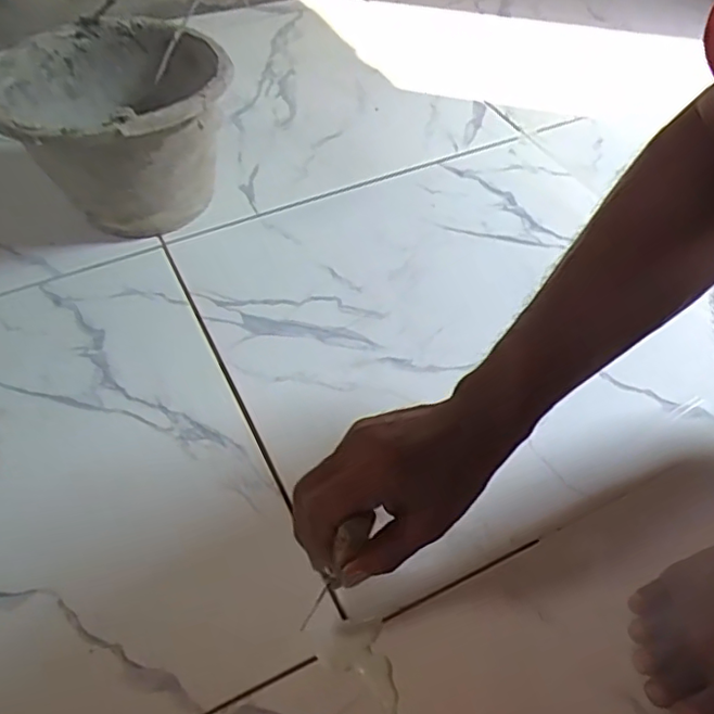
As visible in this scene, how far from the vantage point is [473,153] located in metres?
0.886

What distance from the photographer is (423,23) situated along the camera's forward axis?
1156 millimetres

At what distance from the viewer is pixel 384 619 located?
18.62 inches

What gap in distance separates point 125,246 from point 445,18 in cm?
74.3

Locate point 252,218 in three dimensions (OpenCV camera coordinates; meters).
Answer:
(-0.123, -0.162, 0.794)

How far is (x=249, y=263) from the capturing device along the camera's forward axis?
2.396ft

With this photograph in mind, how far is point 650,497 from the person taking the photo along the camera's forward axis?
0.534 meters

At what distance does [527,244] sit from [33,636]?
61.5 cm

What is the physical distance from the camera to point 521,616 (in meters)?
0.473

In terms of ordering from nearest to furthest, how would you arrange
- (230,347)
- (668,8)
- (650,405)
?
(650,405) → (230,347) → (668,8)

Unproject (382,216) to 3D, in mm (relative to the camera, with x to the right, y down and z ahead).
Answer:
(32, -167, 795)

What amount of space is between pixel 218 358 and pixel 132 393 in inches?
3.33

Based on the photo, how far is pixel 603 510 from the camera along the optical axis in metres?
0.525

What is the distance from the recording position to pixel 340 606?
47.8 centimetres

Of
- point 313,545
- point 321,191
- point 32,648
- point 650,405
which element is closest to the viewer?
point 313,545

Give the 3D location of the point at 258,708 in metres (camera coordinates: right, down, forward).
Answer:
(-0.068, 0.242, 0.435)

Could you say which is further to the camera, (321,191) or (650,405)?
(321,191)

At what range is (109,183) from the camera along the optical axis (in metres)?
0.681

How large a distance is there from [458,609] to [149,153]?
20.23 inches

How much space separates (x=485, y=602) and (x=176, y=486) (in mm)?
274

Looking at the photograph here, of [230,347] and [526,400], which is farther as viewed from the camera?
[230,347]

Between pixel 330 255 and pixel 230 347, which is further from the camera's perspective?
pixel 330 255

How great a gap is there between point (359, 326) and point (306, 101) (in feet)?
1.482
